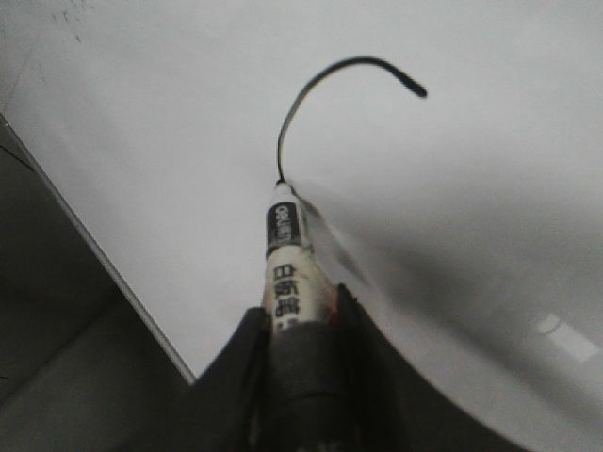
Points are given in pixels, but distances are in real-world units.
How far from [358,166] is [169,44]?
118mm

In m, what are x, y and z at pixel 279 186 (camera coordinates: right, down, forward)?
(-0.008, -0.012, 0.190)

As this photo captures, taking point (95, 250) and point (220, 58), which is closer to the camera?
point (220, 58)

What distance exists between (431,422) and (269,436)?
0.076 feet

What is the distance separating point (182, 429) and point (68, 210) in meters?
0.484

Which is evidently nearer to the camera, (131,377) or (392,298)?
(392,298)

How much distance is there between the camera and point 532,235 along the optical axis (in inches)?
4.92

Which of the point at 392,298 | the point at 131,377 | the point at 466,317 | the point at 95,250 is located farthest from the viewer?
the point at 131,377

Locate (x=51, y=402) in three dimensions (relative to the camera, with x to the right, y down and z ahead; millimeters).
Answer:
(-629, 477, 1192)

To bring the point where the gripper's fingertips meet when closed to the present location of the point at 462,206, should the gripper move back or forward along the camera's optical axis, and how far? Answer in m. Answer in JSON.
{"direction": "forward", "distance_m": 0.021}

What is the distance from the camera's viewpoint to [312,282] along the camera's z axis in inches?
4.74

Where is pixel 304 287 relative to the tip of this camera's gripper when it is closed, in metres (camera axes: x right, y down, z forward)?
(-0.001, -0.014, 0.001)

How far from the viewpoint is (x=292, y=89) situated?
170 mm

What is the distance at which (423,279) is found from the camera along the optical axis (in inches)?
6.31

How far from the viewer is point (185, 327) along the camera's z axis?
354 millimetres

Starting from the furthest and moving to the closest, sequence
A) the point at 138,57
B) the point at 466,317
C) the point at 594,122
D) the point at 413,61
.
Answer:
the point at 138,57 > the point at 466,317 > the point at 413,61 > the point at 594,122

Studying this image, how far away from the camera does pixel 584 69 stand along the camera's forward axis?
0.334 feet

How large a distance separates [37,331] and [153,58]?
1102 mm

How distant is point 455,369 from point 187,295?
0.211 meters

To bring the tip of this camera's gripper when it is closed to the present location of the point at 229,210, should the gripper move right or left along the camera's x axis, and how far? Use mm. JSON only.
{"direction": "left", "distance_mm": 38}

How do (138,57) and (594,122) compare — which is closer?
(594,122)

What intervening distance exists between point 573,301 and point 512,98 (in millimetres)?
56

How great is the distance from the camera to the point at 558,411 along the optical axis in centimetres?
13.9

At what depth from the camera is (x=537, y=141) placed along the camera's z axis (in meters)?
0.115

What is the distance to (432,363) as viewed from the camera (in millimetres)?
171

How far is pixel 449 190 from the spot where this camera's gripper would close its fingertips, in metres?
0.061

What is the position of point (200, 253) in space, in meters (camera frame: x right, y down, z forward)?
(-0.060, 0.024, 0.284)
